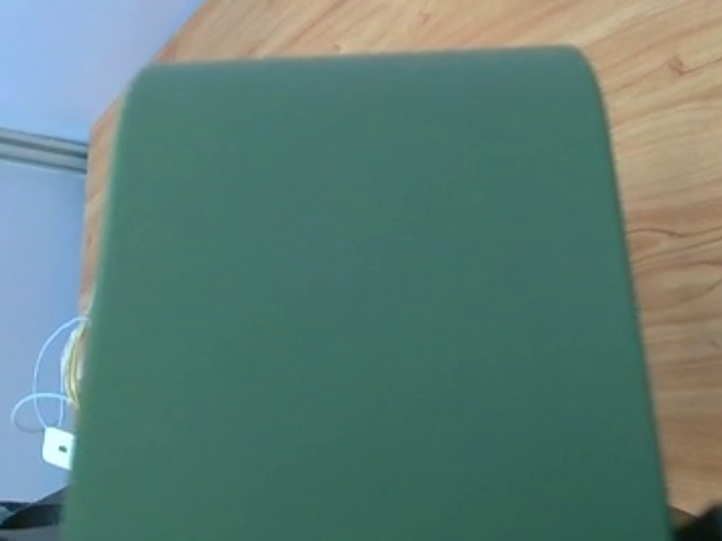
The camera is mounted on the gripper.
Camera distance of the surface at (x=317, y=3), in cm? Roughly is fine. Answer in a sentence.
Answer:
Along the camera's viewing axis, the surface at (x=317, y=3) is 53 centimetres out.
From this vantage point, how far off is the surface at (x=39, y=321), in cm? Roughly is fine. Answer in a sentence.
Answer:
Along the camera's viewing axis, the surface at (x=39, y=321) is 96 centimetres out.
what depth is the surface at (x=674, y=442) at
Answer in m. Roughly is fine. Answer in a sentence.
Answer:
The estimated depth of the surface at (x=674, y=442) from the camera is 0.28 metres.
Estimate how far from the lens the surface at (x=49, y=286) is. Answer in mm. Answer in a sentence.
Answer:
Along the camera's viewing axis, the surface at (x=49, y=286) is 980 millimetres out.
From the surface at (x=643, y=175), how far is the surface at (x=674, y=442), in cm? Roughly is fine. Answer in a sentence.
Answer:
The distance separating the surface at (x=643, y=175) and the surface at (x=674, y=442) is roughly 10 centimetres.
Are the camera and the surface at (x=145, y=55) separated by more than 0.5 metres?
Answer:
yes
